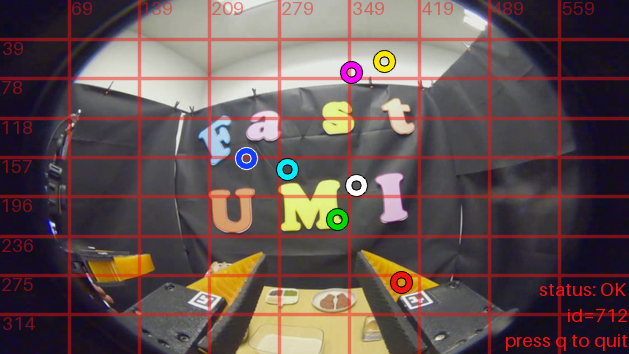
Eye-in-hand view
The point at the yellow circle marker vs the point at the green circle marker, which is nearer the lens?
The point at the green circle marker.

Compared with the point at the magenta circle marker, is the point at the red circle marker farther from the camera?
No.

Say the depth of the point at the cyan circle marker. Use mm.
1063 millimeters.

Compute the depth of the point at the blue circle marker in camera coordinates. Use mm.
1076 millimeters.

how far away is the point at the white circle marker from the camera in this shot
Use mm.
1035 millimeters.

